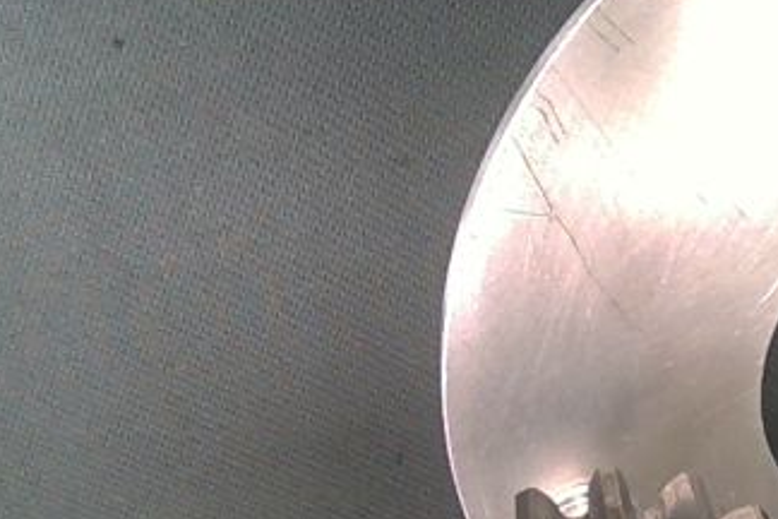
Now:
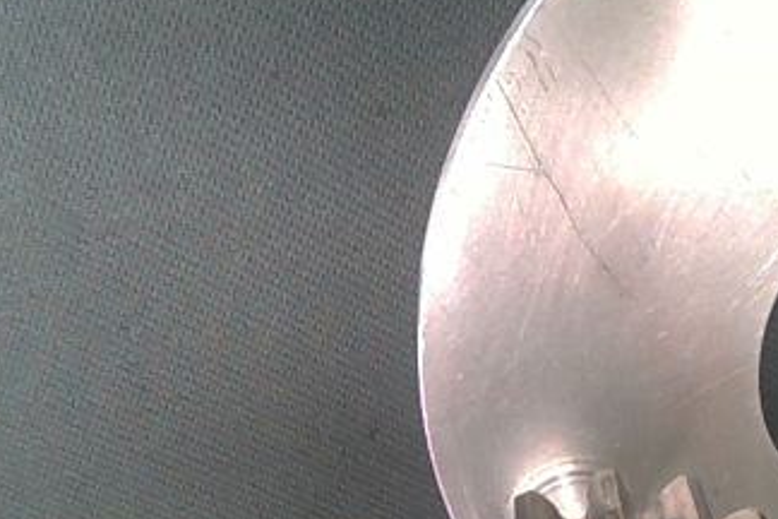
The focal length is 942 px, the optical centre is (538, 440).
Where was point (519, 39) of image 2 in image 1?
[531, 97]
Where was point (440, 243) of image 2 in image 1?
[461, 283]
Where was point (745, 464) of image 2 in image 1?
[750, 483]
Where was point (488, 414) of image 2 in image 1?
[507, 440]
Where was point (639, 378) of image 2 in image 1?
[648, 404]
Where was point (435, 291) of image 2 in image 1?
[457, 327]
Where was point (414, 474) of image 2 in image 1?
[438, 496]
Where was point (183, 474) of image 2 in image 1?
[224, 499]
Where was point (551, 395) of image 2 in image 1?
[565, 421]
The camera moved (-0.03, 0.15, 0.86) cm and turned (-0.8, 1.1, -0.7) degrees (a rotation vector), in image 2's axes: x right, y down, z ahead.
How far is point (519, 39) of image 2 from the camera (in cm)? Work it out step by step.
Same point in image 1: (531, 97)
Lens distortion: small
Without the rotation = (531, 97) rotated by (0.8, -1.1, 0.7) degrees = (517, 82)
Parallax in y = 82 - 39 = 43 px
Pixels from centre = 82 - 440 = -358 px
Depth = (focal length * move down - pixels from centre * move ahead) / parallax = (942 * 0.15 - (-358) * 0.86) / 43 = (141.3 - (-307.88)) / 43 = 449.18 / 43 = 10.4 cm
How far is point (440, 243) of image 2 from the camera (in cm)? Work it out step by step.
Same point in image 1: (461, 283)
Lens distortion: small
Without the rotation = (461, 283) rotated by (0.8, -1.1, 0.7) degrees = (445, 268)
Parallax in y = 268 - 243 = 25 px
Pixels from centre = 268 - 440 = -172 px
Depth = (focal length * move down - pixels from centre * move ahead) / parallax = (942 * 0.15 - (-172) * 0.86) / 25 = (141.3 - (-147.92)) / 25 = 289.22 / 25 = 11.6 cm
